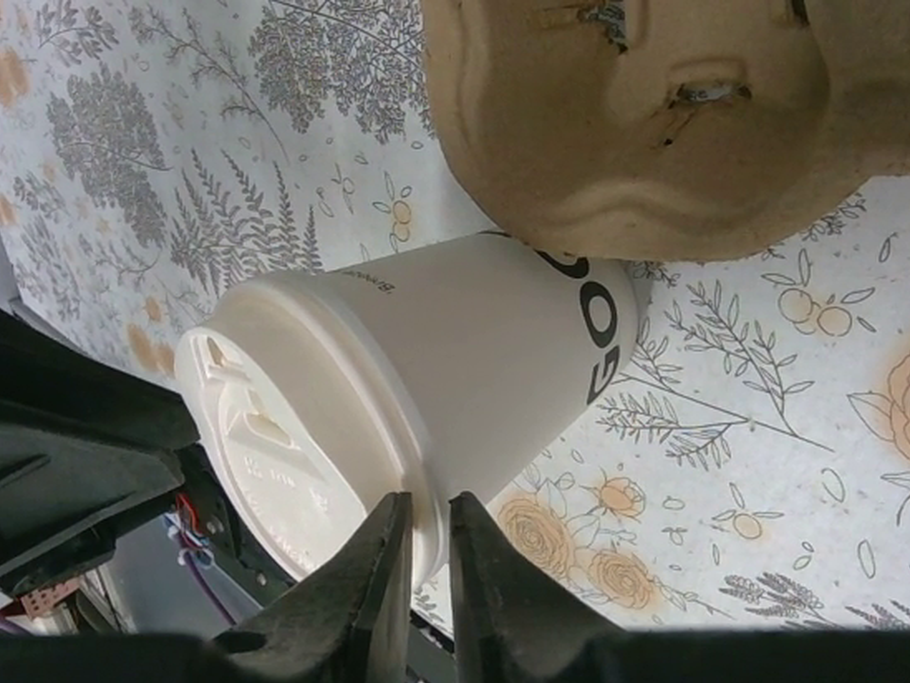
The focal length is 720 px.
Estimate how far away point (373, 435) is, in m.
0.145
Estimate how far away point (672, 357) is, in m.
0.225
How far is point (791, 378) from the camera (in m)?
0.202
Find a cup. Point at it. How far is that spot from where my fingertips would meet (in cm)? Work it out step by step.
Where the fingertips would meet: at (430, 494), depth ≈ 14.9 cm
Cup: at (382, 377), depth ≈ 14.4 cm
Forward = object depth - fingertip depth = 14.4 - 14.9 = -0.5 cm
Right of the fingertips ≈ -1.0 cm
Down from the fingertips ≈ -2.4 cm
Distance = √(forward² + right² + down²) = √((-0.5)² + (-1.0)² + (-2.4)²) = 2.6 cm
